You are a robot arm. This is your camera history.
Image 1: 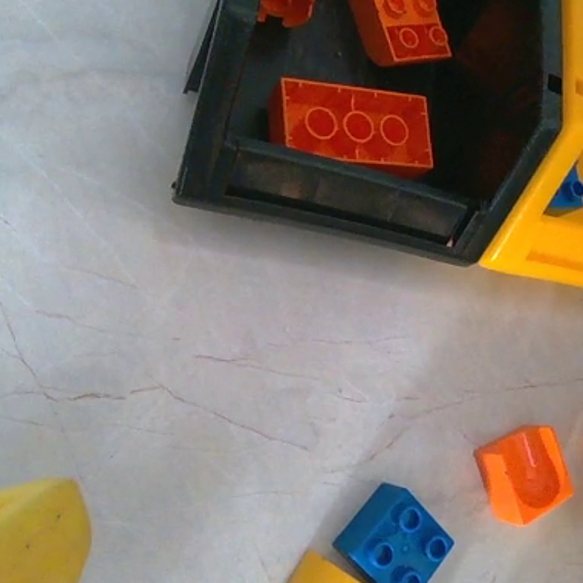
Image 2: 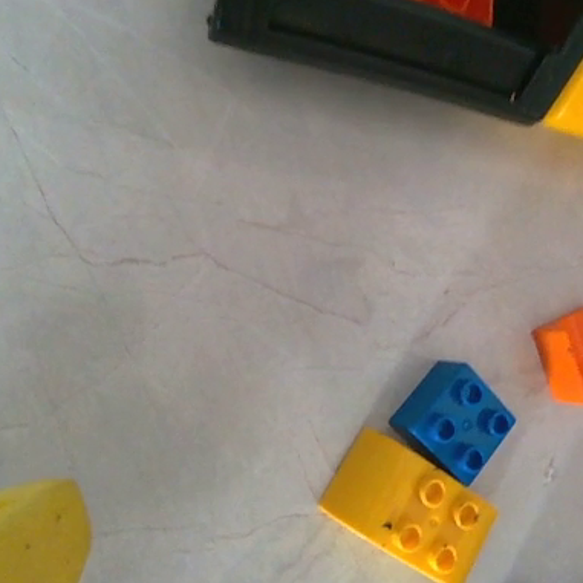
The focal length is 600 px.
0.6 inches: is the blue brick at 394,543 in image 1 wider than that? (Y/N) Y
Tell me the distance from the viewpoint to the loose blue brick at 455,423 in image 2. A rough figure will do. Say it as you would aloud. Eight inches
